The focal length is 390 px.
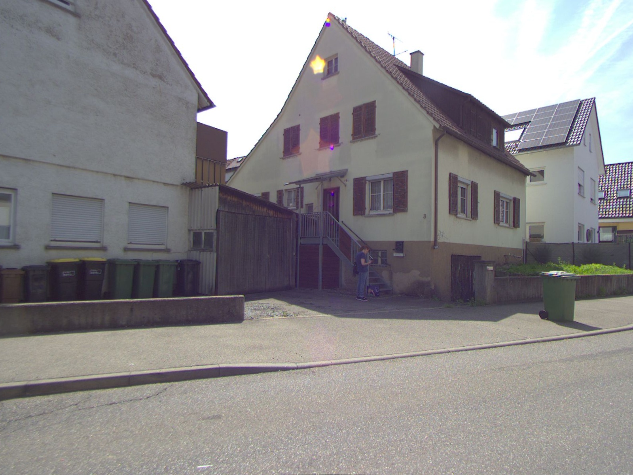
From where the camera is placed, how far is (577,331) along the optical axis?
7.42 metres

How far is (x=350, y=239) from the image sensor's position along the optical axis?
42.5 feet

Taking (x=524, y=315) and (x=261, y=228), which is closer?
(x=524, y=315)

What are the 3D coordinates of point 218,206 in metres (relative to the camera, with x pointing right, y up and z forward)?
(-2.99, 0.90, 12.03)

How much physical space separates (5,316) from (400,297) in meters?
9.36

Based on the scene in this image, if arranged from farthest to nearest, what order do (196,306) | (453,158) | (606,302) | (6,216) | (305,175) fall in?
(305,175)
(453,158)
(606,302)
(6,216)
(196,306)

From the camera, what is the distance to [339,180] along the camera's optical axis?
1488cm

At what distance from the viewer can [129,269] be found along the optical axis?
10776 millimetres

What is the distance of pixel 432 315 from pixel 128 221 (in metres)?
8.79

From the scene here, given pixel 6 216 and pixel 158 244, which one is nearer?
pixel 6 216

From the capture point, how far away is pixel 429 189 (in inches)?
480

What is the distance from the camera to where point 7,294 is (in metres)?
8.80

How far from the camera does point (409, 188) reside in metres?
12.7

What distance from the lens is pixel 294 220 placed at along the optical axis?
15582 millimetres

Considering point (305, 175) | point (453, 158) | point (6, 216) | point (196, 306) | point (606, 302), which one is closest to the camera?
point (196, 306)

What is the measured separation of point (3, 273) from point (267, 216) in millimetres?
7253

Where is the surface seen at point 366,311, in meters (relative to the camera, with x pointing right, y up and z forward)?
(1.18, -1.69, 9.19)

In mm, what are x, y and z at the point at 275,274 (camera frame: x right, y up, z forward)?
(-1452, -1246, 13931)

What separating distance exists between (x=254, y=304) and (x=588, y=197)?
24.0 meters

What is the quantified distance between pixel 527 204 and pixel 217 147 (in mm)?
16700

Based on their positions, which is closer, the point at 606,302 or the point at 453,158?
the point at 606,302

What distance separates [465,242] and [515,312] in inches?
203

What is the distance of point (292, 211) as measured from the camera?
48.3 ft
